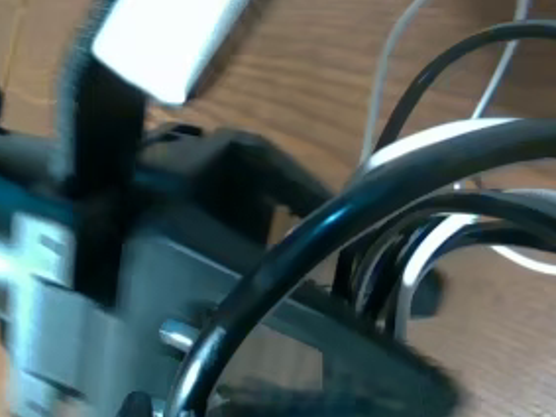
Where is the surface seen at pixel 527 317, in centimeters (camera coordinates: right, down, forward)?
(10.6, 4.8, 30.1)

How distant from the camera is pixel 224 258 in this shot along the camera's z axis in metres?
0.132

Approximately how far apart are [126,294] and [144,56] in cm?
5.2

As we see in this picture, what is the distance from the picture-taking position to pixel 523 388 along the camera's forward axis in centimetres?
29.8

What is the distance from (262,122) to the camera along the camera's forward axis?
1.468ft

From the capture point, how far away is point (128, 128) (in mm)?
156

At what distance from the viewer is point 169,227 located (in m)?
0.135

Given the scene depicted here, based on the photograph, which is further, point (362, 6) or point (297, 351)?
point (362, 6)

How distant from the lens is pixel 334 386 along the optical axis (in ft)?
0.445

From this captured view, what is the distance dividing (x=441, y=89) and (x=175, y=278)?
253mm

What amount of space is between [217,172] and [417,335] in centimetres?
19.3

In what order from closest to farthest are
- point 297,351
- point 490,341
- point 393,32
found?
1. point 297,351
2. point 490,341
3. point 393,32

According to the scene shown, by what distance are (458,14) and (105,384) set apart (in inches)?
11.16

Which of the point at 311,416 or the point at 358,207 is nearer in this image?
the point at 358,207

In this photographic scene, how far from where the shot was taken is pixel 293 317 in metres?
0.131

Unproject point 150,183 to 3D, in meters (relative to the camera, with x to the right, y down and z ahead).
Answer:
(-0.033, -0.006, 0.161)

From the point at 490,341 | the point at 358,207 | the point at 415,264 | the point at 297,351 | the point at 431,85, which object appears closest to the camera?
the point at 358,207

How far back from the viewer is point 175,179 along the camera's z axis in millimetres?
163

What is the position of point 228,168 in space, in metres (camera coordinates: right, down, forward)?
(-0.015, -0.012, 0.191)

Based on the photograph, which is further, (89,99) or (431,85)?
(431,85)

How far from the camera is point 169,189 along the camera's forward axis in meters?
0.159

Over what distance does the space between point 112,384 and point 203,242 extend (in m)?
0.037

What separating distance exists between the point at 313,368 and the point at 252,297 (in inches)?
1.99
